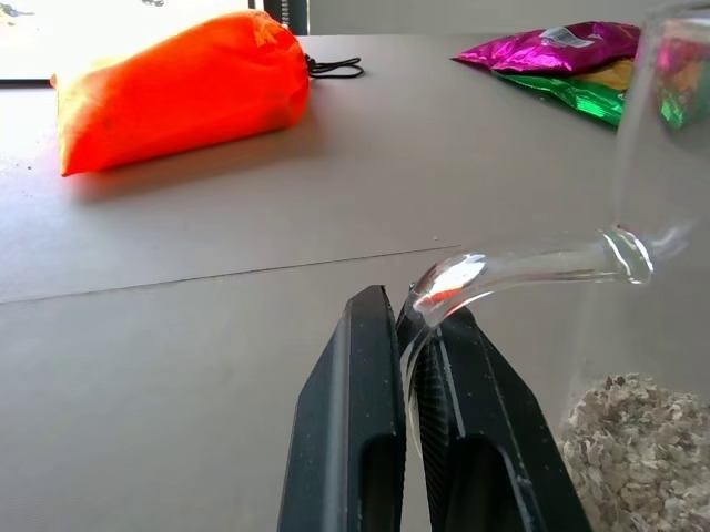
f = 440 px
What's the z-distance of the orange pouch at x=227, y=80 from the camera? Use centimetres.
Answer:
27.3 centimetres
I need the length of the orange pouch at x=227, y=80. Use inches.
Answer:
6.2 inches
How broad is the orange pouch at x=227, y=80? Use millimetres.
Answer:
66 millimetres
